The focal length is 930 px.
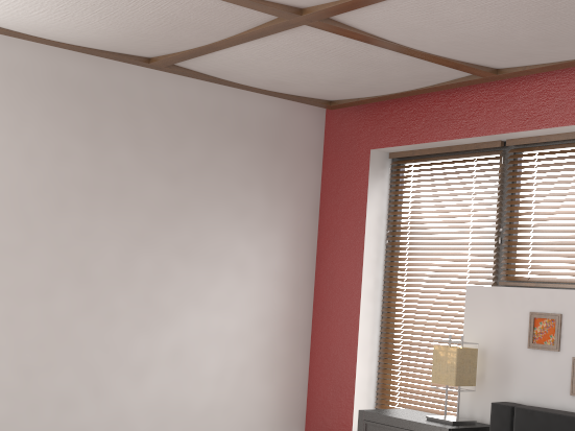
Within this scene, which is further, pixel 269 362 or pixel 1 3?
pixel 269 362

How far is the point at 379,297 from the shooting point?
6.40 meters

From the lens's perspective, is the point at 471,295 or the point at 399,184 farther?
the point at 399,184

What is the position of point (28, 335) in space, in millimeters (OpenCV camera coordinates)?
(-1512, 700, 5336)

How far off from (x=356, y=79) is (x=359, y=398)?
7.27ft

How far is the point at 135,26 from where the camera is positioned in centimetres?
454

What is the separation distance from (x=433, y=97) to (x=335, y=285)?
1.48 metres

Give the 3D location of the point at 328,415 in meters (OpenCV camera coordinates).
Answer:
(0.29, 1.41, 6.43)

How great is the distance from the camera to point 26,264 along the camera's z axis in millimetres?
5343

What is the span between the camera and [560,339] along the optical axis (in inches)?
194

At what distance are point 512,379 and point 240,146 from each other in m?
2.41

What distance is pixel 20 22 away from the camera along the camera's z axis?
15.3ft

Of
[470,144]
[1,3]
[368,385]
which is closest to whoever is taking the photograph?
[1,3]

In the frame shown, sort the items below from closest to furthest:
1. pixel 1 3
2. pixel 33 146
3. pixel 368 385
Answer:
1. pixel 1 3
2. pixel 33 146
3. pixel 368 385

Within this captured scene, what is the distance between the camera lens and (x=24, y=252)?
5.34 m

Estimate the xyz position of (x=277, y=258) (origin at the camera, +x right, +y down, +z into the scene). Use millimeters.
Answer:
(-74, 302, 6489)

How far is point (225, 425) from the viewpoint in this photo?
6.18 metres

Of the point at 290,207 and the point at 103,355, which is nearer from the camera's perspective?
the point at 103,355

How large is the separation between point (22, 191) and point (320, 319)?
2.35 meters

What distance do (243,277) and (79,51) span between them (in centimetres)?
191

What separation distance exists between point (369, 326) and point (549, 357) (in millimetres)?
1619

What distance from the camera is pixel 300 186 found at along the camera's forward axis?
6633mm

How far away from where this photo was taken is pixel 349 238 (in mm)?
6457
